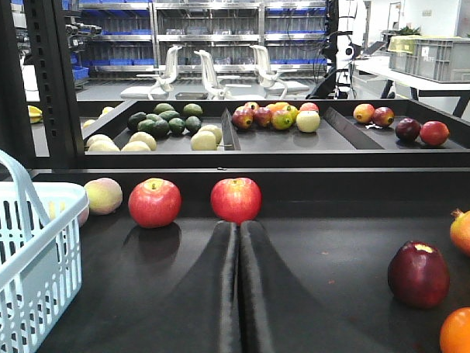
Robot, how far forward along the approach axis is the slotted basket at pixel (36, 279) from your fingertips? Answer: Still 25.5 centimeters.
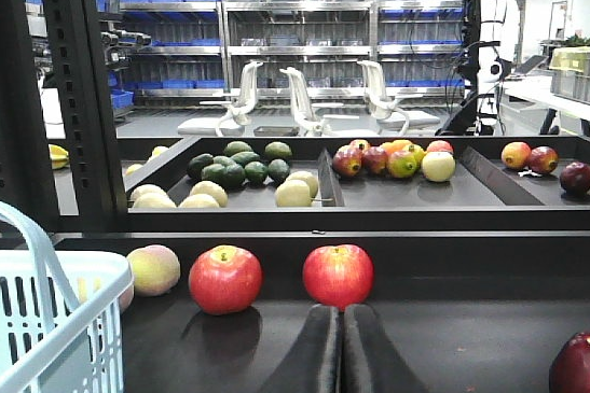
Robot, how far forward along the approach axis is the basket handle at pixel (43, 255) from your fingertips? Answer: Still 25.8 centimeters.
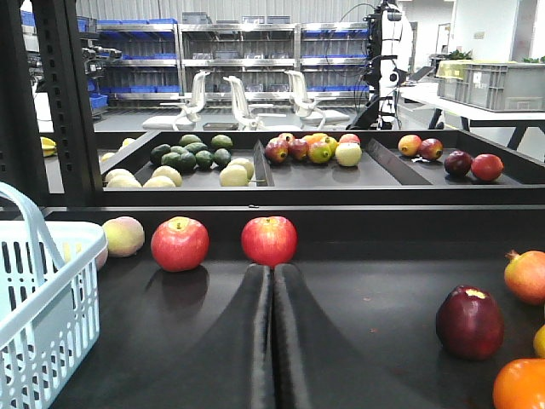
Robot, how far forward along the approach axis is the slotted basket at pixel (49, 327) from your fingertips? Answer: Still 25.5 centimeters.
